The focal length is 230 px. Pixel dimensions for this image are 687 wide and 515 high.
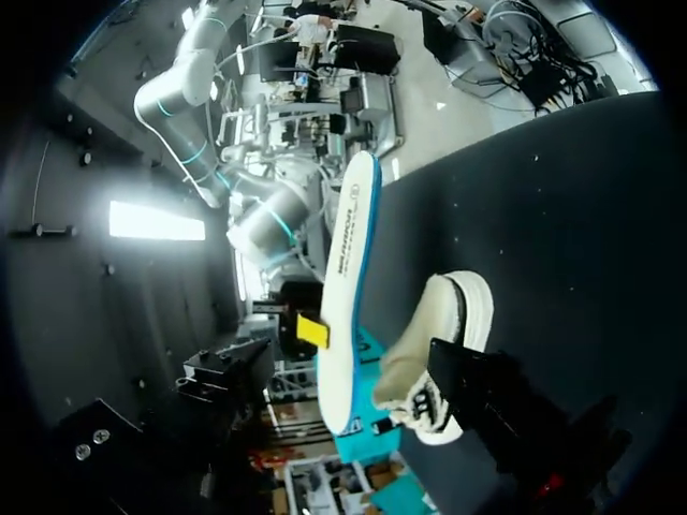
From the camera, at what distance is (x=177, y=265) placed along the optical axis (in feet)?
9.56

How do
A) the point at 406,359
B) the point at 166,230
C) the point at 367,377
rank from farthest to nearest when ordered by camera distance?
1. the point at 166,230
2. the point at 367,377
3. the point at 406,359

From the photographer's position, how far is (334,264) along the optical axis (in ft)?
0.63

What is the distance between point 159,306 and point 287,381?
8.427 ft

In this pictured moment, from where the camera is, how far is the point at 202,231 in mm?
2736

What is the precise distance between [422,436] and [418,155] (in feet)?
5.39

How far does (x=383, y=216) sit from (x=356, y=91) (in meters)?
1.69

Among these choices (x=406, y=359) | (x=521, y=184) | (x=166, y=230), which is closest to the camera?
(x=521, y=184)

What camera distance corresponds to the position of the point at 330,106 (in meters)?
1.70

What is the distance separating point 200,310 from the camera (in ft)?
12.04

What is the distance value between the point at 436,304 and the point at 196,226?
3.13 meters

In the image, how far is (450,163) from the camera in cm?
24.7

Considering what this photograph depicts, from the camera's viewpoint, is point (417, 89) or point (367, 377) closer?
point (367, 377)

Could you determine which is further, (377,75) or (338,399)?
(377,75)

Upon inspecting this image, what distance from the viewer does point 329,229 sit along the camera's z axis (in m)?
1.34

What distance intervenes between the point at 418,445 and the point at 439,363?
0.44 metres

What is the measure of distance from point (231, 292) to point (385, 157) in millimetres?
4232

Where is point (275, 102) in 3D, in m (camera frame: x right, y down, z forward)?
(-0.661, -1.428, 1.550)

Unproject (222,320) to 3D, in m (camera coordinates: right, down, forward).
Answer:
(-2.914, 1.281, 4.498)

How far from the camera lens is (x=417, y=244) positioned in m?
0.35

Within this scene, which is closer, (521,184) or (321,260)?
(521,184)

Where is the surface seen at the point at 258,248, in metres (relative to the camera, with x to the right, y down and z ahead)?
(-0.166, -0.029, 0.387)

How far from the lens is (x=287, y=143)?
315.3 cm
